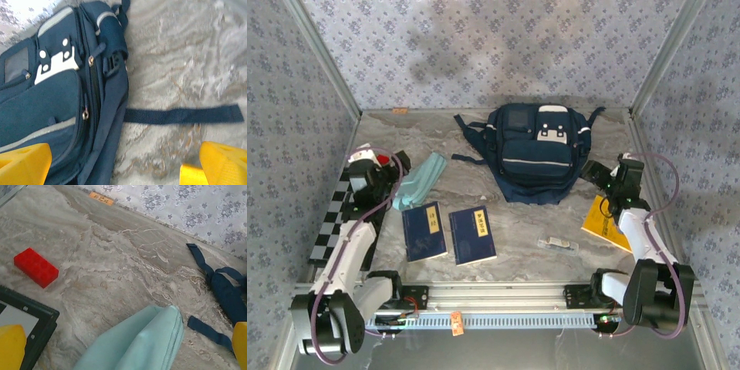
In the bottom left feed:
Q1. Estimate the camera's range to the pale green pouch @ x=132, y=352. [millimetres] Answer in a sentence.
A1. The pale green pouch @ x=132, y=352 has a depth from the camera of 245mm.

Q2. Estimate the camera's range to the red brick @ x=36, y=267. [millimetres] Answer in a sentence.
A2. The red brick @ x=36, y=267 has a depth from the camera of 315mm.

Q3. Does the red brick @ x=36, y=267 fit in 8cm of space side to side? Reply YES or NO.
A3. YES

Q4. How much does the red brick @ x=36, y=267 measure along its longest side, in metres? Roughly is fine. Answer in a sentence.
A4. Judging from the image, the red brick @ x=36, y=267 is about 0.07m long.

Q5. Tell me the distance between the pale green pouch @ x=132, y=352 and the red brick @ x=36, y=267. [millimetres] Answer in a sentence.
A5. The Euclidean distance from the pale green pouch @ x=132, y=352 to the red brick @ x=36, y=267 measures 188mm.

